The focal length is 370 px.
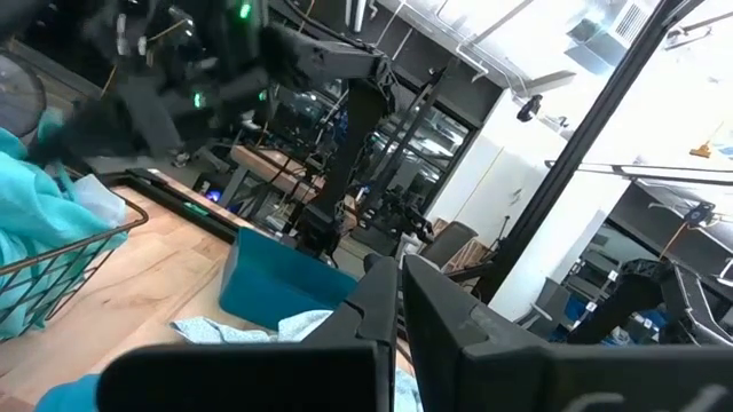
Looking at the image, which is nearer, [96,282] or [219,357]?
[219,357]

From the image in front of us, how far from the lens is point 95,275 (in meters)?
0.424

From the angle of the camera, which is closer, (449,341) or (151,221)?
(449,341)

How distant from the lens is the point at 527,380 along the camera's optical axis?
0.134 feet

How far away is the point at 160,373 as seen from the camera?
3.5cm

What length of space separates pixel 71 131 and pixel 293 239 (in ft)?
1.728

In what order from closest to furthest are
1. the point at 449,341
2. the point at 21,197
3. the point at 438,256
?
the point at 449,341 < the point at 21,197 < the point at 438,256

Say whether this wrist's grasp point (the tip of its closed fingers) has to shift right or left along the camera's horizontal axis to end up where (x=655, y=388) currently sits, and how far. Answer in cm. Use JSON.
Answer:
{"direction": "right", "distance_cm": 1.9}

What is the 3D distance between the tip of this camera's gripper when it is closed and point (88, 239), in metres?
0.268

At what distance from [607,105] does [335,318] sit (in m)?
0.869

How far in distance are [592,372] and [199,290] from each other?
56.1 cm

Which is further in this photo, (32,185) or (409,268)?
(32,185)

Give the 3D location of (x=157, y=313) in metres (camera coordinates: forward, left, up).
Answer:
(0.428, 0.246, -0.120)

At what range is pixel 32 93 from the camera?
2.200 m

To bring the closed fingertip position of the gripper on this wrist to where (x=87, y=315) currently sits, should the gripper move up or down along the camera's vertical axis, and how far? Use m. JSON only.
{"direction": "down", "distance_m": 0.086}

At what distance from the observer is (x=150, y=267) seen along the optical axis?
1.647 feet

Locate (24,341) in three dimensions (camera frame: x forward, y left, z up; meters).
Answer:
(0.303, 0.284, -0.108)

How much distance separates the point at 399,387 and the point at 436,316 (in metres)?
0.580

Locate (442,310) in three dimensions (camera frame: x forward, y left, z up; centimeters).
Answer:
(7.1, -1.4, -1.9)

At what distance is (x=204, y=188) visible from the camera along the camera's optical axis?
8.291 feet

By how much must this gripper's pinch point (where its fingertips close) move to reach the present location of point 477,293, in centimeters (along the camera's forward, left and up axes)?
(66.9, -21.7, -15.6)

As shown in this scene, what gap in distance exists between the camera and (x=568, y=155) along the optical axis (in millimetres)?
747

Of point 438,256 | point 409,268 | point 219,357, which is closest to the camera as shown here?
point 219,357

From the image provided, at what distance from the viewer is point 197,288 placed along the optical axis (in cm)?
52.2

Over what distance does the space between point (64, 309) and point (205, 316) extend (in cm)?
15.1

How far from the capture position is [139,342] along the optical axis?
1.217ft

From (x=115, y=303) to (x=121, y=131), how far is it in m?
0.216
